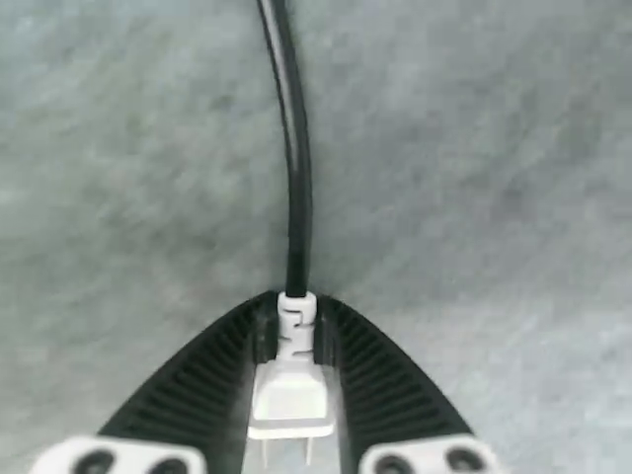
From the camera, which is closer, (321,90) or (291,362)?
(321,90)

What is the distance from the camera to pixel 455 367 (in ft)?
0.466

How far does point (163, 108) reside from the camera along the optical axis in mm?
102

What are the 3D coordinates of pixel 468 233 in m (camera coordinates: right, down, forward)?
(0.042, 0.000, 0.120)

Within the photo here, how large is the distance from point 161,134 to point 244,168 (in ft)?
0.067

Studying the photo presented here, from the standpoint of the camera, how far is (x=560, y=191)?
0.116 metres

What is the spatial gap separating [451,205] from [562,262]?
0.125 ft

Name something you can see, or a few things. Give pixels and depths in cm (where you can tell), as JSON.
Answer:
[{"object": "white plug", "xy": [289, 394], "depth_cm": 12.2}, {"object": "black cord", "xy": [291, 148]}, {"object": "grey mat", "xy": [494, 197], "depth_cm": 11.6}]

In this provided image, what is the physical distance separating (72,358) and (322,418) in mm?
75

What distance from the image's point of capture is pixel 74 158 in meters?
0.106

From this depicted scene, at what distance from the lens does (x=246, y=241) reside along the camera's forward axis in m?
0.118

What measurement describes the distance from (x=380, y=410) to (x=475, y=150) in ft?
0.213

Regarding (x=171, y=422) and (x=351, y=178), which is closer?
(x=171, y=422)

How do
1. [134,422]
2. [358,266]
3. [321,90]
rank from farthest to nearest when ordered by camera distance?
[358,266] → [321,90] → [134,422]

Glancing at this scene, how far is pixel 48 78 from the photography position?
0.321ft

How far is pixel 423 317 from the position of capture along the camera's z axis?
0.132 metres

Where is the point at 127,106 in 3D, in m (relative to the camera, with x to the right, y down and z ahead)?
(-0.041, -0.029, 0.101)

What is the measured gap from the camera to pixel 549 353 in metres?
0.140
